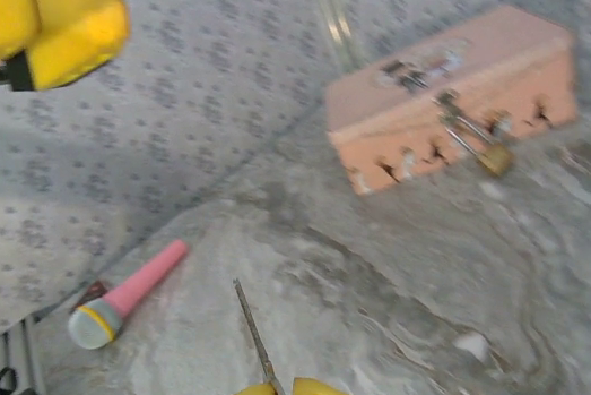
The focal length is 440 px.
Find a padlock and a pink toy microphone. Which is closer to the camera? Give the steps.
Padlock: pixel (496, 157), depth ≈ 42.0 cm
Pink toy microphone: pixel (94, 324), depth ≈ 48.0 cm
Compare the depths: 42.0 < 48.0
Answer: padlock
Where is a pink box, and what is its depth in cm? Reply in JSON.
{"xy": [506, 61], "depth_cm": 40.6}
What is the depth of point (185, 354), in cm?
42.9
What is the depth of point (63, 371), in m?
0.501
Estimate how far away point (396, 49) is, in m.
0.752
